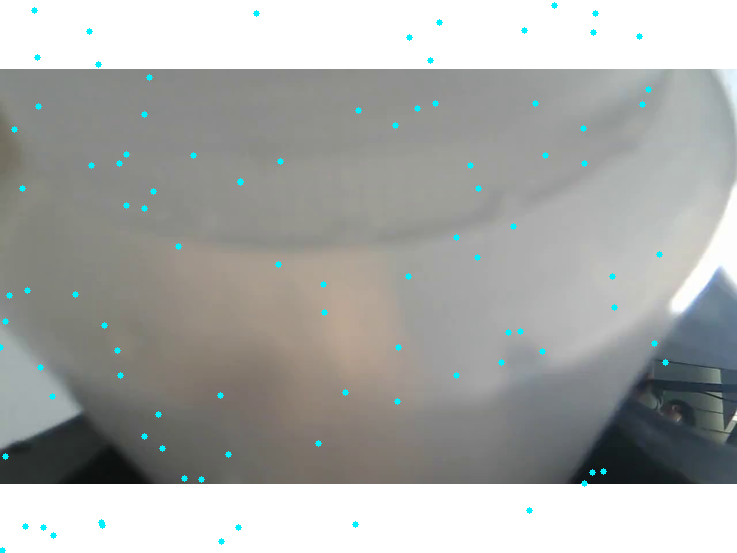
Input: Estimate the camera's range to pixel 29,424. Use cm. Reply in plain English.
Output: The camera is separated from pixel 29,424 by 23.8 cm.
